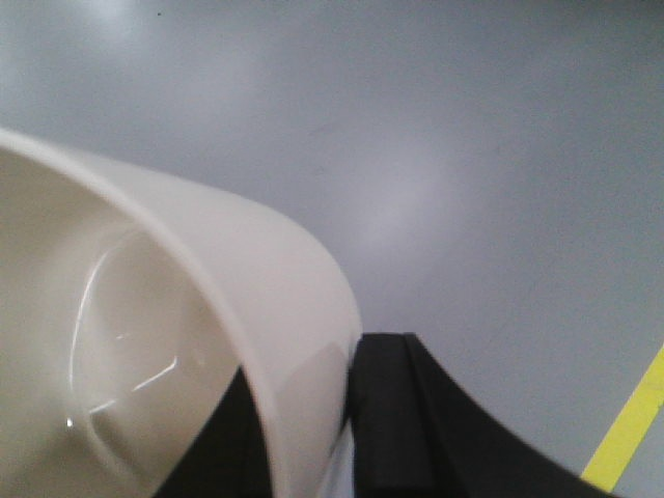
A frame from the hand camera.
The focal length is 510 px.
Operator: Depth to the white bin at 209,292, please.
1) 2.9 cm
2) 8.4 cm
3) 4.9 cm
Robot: 2
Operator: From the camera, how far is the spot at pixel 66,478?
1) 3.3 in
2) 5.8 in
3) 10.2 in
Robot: 2
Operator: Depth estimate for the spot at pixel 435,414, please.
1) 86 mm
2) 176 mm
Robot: 1
